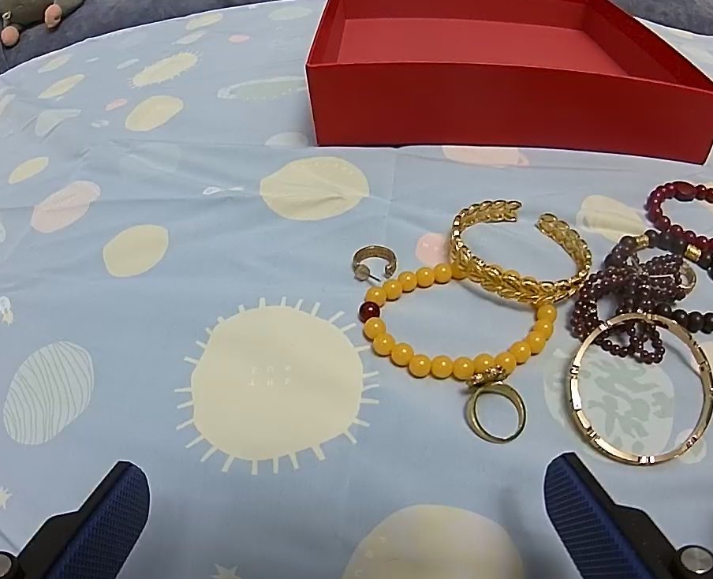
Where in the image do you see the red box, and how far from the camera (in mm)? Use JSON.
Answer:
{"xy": [508, 67], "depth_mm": 212}

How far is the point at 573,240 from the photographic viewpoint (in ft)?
0.640

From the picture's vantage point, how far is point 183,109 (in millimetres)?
308

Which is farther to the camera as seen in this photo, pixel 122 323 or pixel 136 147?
pixel 136 147

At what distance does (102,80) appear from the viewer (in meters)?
0.382

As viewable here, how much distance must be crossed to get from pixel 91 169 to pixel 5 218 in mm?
65

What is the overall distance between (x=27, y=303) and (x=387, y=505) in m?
0.188

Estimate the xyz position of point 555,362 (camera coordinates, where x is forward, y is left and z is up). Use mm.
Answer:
(160, -70, -25)

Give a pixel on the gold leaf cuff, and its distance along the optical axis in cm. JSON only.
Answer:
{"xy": [524, 264], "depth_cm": 19.0}

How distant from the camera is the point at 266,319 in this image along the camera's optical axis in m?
0.180

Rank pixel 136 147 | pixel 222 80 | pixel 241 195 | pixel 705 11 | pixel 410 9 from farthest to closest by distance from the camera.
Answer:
pixel 705 11
pixel 410 9
pixel 222 80
pixel 136 147
pixel 241 195

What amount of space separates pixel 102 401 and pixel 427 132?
200 millimetres

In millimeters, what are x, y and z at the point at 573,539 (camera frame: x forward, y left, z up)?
(91, -50, -56)

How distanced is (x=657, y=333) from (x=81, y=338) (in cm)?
23.2

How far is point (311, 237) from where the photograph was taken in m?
0.208

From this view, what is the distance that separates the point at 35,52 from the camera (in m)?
0.832

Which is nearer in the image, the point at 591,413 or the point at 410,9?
the point at 591,413

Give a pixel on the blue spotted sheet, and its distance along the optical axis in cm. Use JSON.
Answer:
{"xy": [66, 296], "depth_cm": 19.6}

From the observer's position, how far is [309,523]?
0.420ft

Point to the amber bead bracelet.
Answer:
(453,327)

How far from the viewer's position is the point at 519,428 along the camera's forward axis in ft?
0.472

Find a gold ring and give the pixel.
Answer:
(494,414)
